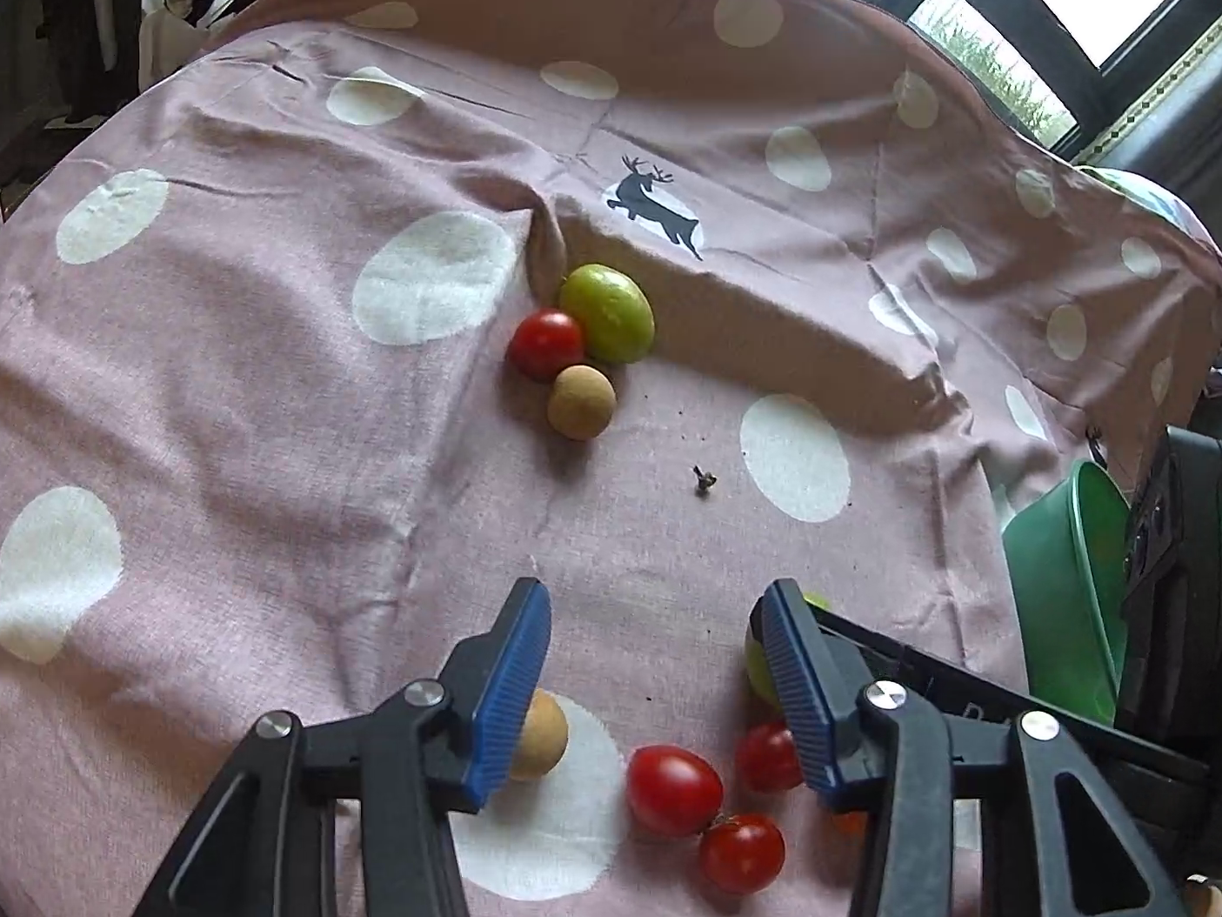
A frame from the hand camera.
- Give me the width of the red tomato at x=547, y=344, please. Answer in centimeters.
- 3.0 centimeters
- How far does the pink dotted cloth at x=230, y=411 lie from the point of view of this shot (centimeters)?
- 13.6 centimeters
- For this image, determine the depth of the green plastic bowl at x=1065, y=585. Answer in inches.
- 8.0 inches
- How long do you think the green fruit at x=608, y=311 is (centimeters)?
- 4.6 centimeters
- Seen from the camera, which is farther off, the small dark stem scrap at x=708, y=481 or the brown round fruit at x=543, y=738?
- The small dark stem scrap
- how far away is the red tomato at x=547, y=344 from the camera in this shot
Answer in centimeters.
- 19.3 centimeters
